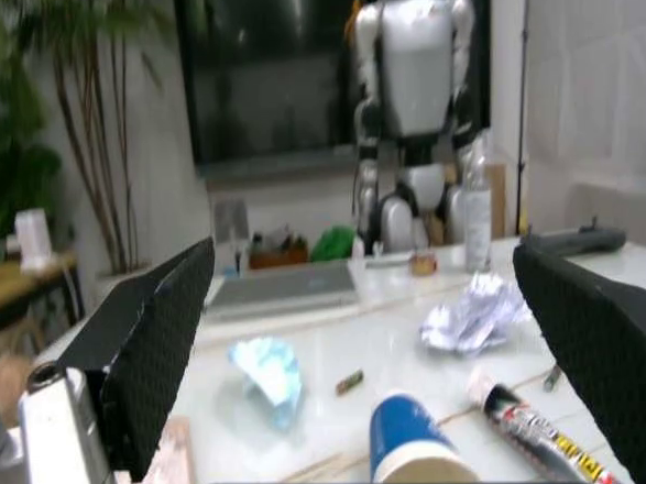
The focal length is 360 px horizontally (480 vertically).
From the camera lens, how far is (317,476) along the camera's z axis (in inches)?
14.27

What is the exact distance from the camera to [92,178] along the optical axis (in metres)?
2.27

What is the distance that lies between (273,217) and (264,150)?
0.38 meters

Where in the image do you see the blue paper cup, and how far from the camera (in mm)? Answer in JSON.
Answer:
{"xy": [414, 453], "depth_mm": 263}

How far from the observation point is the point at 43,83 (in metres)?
2.26

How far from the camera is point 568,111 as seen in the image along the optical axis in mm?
1733

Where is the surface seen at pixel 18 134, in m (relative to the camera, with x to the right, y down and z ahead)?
(-1.877, -0.495, 2.203)

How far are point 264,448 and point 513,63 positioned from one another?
254.2 cm

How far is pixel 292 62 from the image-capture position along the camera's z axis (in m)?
2.31

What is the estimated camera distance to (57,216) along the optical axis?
8.384ft

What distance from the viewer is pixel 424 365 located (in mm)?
507

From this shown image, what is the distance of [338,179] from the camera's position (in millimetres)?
2552

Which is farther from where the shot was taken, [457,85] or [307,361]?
[457,85]

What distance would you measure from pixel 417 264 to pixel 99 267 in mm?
2596

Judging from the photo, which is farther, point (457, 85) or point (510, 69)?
point (510, 69)

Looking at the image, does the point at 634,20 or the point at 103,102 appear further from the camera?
the point at 103,102

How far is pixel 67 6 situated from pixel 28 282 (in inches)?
56.40

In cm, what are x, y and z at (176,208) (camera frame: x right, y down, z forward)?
(-105.6, -18.1, 258.7)
